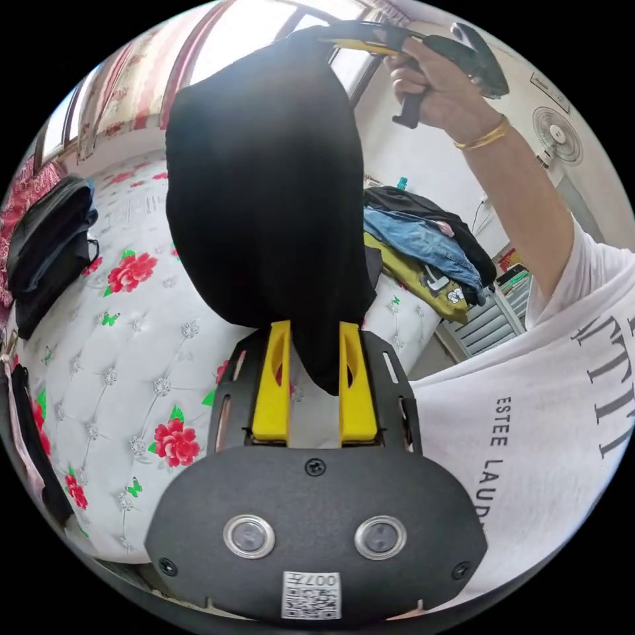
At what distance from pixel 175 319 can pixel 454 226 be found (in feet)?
3.49

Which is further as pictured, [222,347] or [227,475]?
[222,347]

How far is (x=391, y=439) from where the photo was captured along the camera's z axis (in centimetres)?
5.8

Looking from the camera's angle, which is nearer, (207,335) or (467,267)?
(207,335)

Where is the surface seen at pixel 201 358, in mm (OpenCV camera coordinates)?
(-208, 62, 280)

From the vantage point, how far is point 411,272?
66.1cm

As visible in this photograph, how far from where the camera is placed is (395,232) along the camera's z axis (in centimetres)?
71.7

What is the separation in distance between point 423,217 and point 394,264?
34.5cm

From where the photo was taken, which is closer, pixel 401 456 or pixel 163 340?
pixel 401 456

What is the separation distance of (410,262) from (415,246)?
0.246 feet

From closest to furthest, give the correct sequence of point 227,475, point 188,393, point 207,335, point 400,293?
1. point 227,475
2. point 188,393
3. point 207,335
4. point 400,293

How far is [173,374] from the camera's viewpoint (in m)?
0.25

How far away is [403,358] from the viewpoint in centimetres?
44.1

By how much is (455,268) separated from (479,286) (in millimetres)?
136

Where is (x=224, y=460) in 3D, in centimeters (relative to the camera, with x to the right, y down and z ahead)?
(-3.0, 4.2, 4.3)

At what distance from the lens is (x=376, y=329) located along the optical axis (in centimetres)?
46.0

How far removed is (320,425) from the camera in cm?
29.0

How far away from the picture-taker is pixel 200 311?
0.32 m

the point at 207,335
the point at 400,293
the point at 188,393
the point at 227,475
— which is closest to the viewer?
the point at 227,475

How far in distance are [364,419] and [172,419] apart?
0.32 metres

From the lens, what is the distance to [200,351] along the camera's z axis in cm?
28.6

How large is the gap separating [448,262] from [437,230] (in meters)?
0.19

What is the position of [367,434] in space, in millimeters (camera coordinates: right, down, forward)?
(17, 42, 61)
